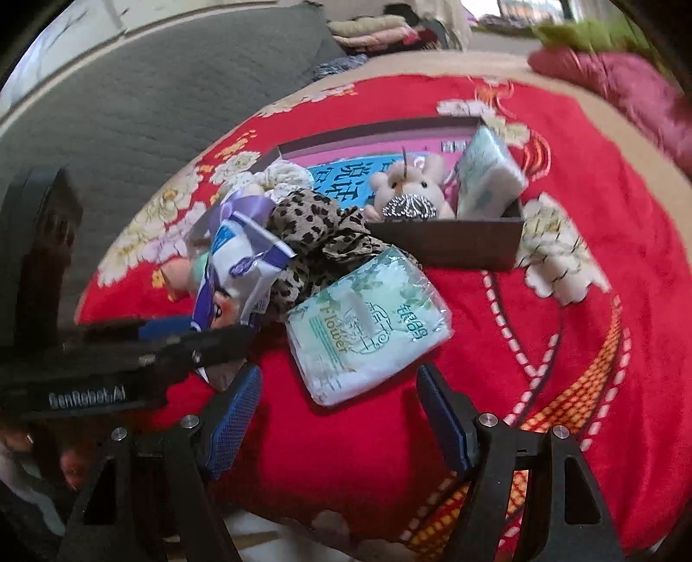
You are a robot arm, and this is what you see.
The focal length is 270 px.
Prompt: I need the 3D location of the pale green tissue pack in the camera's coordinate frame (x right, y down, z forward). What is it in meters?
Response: (0.012, 0.014, 0.124)

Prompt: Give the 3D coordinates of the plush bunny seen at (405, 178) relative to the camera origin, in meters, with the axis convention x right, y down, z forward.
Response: (0.040, -0.074, 0.153)

